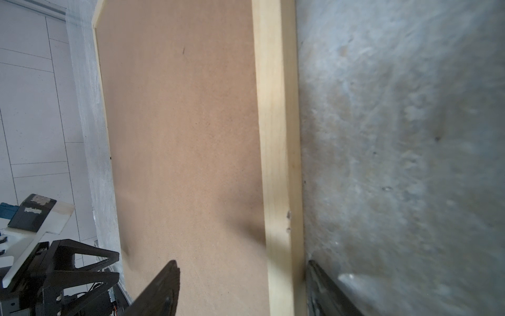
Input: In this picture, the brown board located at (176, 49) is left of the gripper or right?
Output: left
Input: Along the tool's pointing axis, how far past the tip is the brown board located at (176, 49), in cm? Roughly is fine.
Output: 11
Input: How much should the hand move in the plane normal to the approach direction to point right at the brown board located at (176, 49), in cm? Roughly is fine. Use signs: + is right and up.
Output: [-5, 10]
